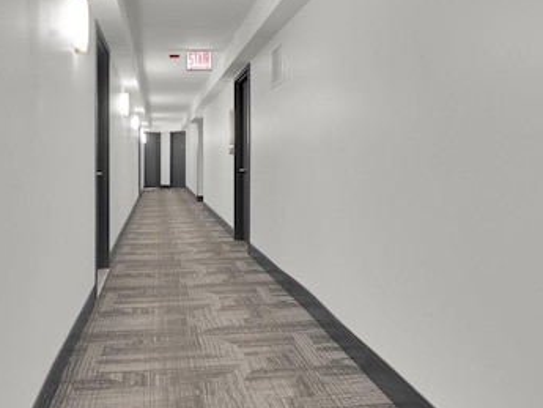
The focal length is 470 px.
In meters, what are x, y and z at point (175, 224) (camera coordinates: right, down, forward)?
(-1.67, 0.34, 8.01)

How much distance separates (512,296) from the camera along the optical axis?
65.9 inches

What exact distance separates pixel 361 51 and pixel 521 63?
1.20 meters

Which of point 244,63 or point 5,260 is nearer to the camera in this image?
point 5,260

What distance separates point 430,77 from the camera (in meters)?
2.06

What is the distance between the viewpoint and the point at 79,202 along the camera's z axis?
2.92m

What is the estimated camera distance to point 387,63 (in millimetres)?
2384

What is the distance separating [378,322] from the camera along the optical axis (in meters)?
2.61

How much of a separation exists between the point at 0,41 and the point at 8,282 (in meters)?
0.83

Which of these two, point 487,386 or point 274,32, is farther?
point 274,32

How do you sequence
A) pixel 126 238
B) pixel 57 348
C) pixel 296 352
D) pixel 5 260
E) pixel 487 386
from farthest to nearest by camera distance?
pixel 126 238
pixel 296 352
pixel 57 348
pixel 487 386
pixel 5 260

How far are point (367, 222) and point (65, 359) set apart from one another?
178 cm

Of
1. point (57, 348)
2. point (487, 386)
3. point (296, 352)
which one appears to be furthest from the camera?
point (296, 352)

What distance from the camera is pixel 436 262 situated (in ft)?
6.84

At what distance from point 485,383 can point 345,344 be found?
49.4 inches

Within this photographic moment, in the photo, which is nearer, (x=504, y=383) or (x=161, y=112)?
(x=504, y=383)

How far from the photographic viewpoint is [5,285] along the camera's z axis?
153cm

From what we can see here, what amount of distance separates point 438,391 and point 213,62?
550 cm

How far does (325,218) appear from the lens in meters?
3.32

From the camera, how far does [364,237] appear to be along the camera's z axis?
108 inches

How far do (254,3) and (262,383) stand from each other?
130 inches

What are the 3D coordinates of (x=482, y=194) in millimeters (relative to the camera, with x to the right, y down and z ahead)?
(715, -42, 1795)

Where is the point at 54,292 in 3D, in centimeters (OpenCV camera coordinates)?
(-108, 44, 224)
